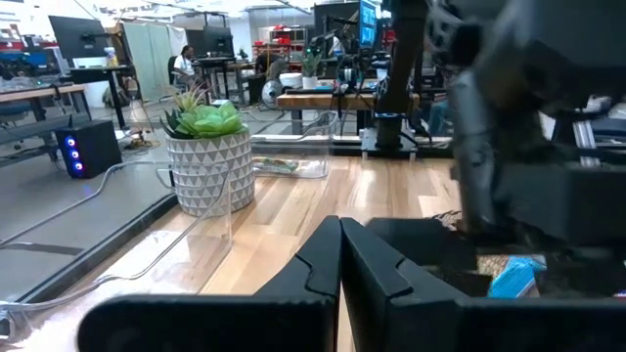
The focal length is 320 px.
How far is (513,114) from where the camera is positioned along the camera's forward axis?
19.6 cm

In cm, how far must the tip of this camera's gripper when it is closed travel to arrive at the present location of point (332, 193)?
46.7

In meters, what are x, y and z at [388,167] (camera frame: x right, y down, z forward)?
(0.159, -0.024, 0.683)

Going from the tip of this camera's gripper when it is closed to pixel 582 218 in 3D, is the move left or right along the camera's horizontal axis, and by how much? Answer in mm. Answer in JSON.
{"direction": "right", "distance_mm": 118}

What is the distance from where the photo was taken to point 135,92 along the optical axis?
4.795m

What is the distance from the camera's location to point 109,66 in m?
4.052

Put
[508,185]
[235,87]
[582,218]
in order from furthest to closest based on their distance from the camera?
[235,87] > [508,185] > [582,218]

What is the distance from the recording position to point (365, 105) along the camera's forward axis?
1795 mm

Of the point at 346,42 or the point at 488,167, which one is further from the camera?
the point at 346,42

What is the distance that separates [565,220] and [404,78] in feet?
1.673

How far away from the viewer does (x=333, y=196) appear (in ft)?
1.844

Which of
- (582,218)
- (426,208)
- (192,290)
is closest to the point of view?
(582,218)

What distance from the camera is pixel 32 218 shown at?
97.64 inches

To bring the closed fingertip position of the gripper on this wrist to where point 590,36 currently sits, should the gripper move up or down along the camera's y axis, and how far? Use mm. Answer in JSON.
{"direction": "up", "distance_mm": 82}

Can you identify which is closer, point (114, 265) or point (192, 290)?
point (192, 290)

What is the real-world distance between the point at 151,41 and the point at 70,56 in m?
1.269

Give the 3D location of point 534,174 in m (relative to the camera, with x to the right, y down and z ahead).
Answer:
(0.118, -0.002, 0.168)

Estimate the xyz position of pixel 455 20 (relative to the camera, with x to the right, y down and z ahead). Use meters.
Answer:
(0.099, -0.112, 0.221)

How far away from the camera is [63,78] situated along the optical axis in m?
3.601

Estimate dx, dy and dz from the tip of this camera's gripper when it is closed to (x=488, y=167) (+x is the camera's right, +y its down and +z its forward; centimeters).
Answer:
(10.0, -2.6, 9.1)

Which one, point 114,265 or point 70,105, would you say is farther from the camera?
point 70,105

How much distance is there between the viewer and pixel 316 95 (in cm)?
187.9

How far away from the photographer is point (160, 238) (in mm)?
451

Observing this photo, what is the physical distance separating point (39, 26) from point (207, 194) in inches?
190.44

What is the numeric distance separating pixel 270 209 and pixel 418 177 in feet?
0.993

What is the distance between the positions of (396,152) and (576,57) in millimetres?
592
